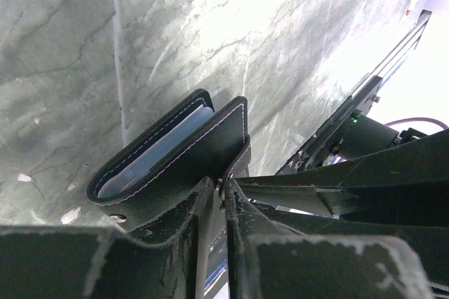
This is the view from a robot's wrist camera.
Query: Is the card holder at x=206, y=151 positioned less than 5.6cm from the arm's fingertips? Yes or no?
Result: Yes.
